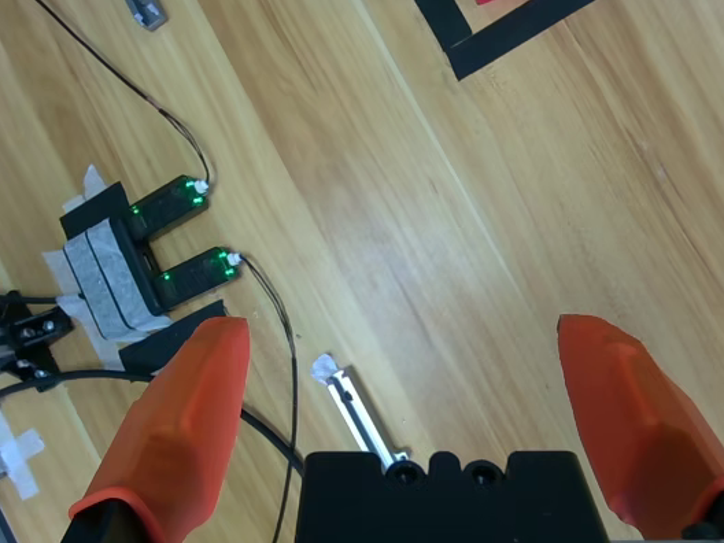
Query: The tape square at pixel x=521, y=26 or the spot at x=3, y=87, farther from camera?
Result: spot at x=3, y=87
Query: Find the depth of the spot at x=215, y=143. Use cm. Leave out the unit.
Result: 36.2
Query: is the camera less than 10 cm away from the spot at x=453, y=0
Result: no
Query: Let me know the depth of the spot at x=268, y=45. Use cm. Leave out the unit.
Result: 35.3
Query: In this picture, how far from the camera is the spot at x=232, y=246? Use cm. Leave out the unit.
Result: 36.0
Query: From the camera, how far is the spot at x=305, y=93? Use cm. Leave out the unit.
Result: 34.8
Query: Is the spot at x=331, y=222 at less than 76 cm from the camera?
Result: yes
